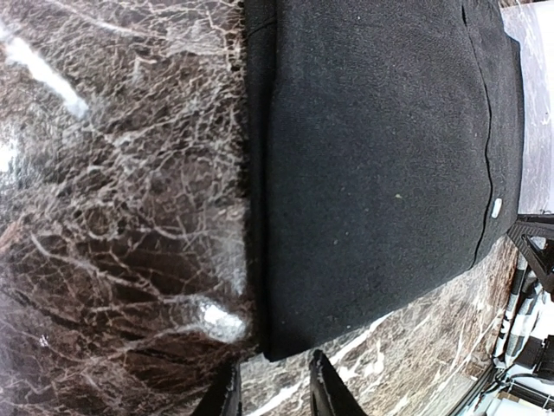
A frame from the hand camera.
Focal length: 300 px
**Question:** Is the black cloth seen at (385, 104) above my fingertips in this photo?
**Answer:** yes

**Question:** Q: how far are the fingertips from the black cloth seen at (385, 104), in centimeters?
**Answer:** 10.2

